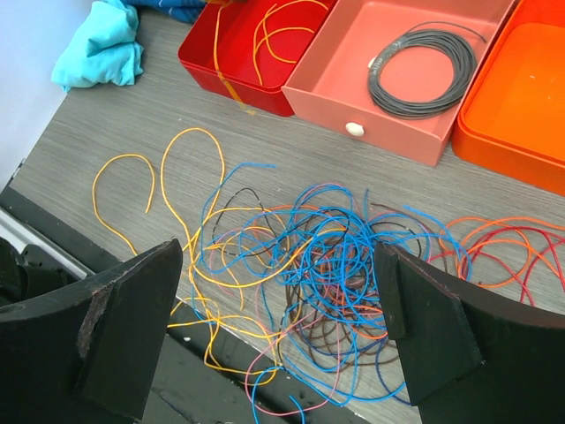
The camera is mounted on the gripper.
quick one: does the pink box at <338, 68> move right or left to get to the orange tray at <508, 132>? right
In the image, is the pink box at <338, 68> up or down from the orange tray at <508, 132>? up
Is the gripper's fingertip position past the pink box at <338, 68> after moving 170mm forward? no
